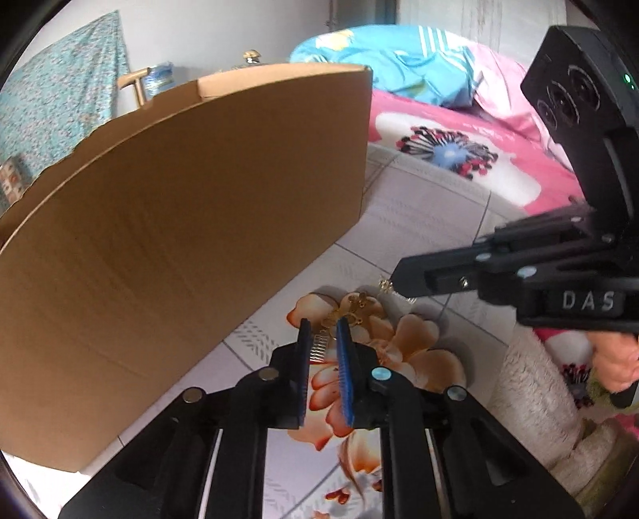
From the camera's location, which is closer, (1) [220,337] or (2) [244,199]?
(2) [244,199]

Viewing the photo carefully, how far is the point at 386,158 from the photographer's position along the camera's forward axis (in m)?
0.23

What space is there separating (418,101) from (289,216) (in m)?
0.49

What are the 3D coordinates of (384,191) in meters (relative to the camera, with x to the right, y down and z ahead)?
(0.058, -0.069, 0.210)

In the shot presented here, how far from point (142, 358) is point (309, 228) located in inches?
4.23

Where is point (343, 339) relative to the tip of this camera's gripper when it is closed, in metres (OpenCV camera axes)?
(0.010, -0.004, -0.030)

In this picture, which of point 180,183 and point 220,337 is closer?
point 180,183

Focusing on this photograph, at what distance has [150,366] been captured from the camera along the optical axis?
8.6cm

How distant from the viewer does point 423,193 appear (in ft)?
0.66

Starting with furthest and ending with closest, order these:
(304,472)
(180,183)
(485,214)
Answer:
(485,214)
(304,472)
(180,183)

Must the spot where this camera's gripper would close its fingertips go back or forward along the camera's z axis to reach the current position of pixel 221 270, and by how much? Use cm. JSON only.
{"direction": "back", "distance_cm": 3.3}

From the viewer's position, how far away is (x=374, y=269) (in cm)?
15.7

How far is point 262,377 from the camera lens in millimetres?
74

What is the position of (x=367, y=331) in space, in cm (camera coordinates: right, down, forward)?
(2.6, 3.5, 13.0)

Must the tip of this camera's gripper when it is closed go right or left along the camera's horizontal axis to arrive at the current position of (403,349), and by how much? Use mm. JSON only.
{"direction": "right", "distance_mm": 45}

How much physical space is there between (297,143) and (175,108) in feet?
0.69

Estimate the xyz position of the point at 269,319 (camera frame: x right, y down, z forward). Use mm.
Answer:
(-29, 29, 136)

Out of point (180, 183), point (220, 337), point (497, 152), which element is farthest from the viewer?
point (497, 152)

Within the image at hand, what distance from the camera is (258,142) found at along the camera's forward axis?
7.6cm

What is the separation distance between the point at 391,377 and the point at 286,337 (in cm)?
6.8

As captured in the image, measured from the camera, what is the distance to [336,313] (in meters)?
0.14

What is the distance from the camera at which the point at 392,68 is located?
1.306 feet

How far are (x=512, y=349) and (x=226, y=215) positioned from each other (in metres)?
0.17

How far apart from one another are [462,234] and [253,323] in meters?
0.17

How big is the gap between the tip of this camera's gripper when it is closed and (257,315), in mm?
37

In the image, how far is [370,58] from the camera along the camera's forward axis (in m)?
0.41
